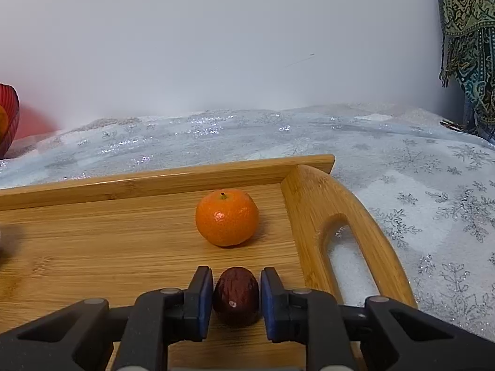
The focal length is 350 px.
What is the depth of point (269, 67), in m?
0.534
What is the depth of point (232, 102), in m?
0.563
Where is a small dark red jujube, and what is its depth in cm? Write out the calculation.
Location: (237, 295)
Opposite edges: (235, 266), (235, 326)
Size in the image = 326 - 266 = 60 px
True size ≈ 2.8 cm
Distance from the camera = focal length · true size / size in the image = 350 · 2.8 / 60 = 16.3 cm
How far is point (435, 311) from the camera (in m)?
0.157
